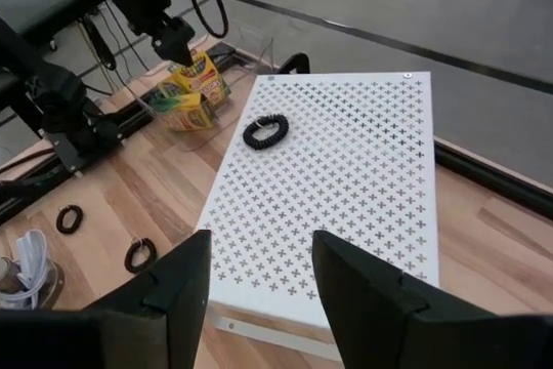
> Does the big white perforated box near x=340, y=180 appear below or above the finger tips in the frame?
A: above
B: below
A
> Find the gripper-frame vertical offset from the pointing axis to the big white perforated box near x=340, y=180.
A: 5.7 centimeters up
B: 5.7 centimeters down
B
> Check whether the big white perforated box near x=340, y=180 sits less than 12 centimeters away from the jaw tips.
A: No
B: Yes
A
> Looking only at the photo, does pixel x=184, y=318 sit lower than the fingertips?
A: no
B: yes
B
